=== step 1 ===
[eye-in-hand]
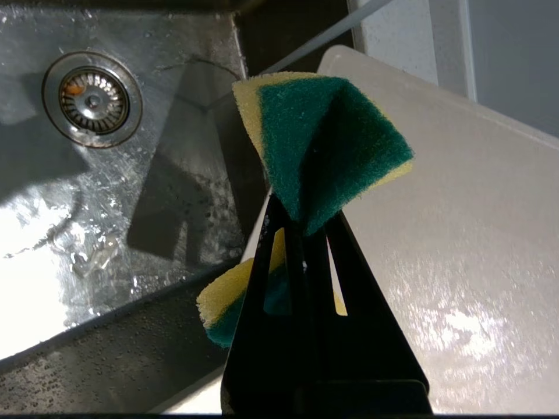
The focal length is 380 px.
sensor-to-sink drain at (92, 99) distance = 47.6 centimetres
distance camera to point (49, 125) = 44.4 centimetres
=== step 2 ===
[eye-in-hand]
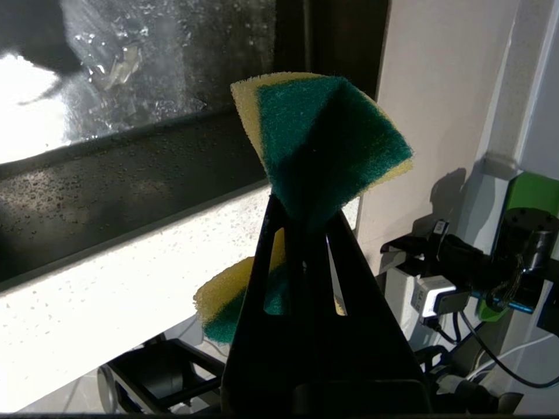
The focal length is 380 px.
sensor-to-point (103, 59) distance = 41.3 centimetres
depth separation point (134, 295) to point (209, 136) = 15.8 centimetres
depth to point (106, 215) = 31.1 centimetres
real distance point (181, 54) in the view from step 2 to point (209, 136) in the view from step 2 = 10.9 centimetres
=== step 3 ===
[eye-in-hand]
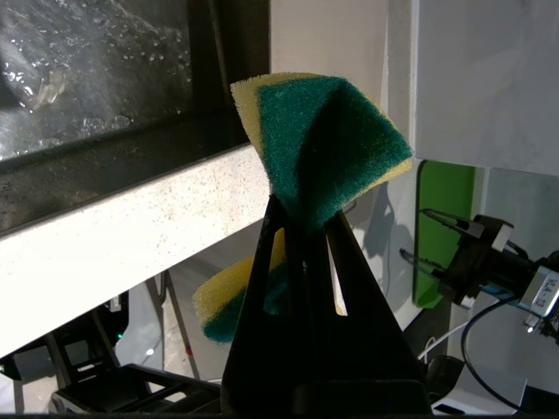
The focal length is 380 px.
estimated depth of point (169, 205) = 39.3 centimetres
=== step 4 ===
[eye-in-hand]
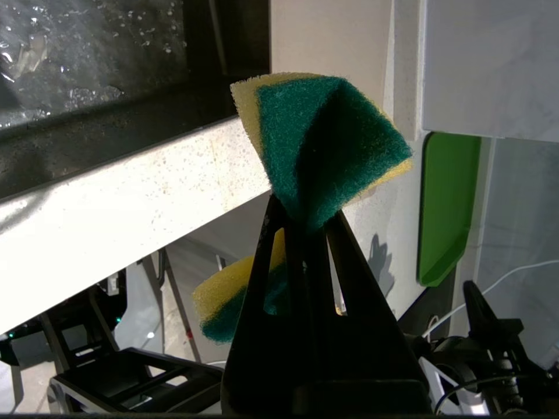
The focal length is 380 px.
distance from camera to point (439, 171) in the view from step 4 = 82.3 centimetres
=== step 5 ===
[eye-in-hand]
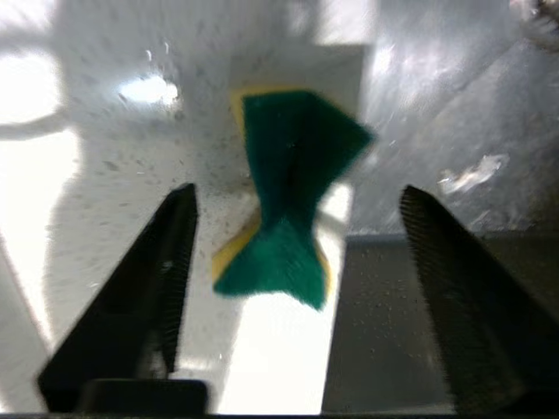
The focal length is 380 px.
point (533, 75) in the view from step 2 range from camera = 52.5 centimetres
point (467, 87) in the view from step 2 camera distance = 50.1 centimetres
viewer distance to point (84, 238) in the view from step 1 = 45.0 centimetres
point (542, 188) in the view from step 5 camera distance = 44.5 centimetres
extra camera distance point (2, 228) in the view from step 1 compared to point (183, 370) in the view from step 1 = 6.2 centimetres
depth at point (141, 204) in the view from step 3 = 36.9 centimetres
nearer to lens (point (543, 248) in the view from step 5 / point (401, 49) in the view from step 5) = point (401, 49) in the view from step 5
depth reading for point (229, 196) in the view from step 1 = 57.8 centimetres
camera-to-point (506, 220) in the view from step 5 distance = 45.8 centimetres
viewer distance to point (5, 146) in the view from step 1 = 41.6 centimetres
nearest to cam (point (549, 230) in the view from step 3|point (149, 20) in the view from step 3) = point (149, 20) in the view from step 3
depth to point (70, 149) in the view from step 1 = 45.5 centimetres
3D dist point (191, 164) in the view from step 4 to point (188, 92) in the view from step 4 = 21.0 centimetres
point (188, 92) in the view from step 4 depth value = 54.7 centimetres
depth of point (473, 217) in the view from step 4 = 104.5 centimetres
